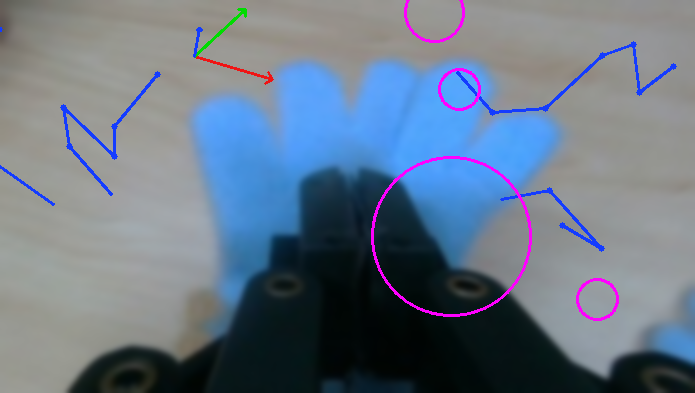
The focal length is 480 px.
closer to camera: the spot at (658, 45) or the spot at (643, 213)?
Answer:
the spot at (643, 213)
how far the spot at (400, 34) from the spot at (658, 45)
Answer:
0.140 m
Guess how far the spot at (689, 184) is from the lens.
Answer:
0.229 m
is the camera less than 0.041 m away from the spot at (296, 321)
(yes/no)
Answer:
no
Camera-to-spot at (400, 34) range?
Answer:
0.286 m
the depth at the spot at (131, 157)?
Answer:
0.235 m
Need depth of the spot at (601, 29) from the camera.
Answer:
0.287 m
